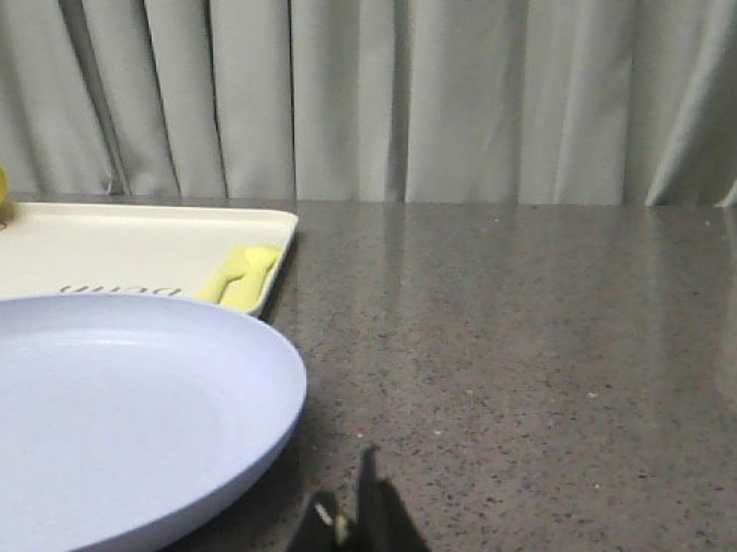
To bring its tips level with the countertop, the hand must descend 0.091 m.
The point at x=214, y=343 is 0.019 m above the countertop.
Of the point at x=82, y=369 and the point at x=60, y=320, the point at x=60, y=320 is higher.
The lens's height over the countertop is 0.166 m.
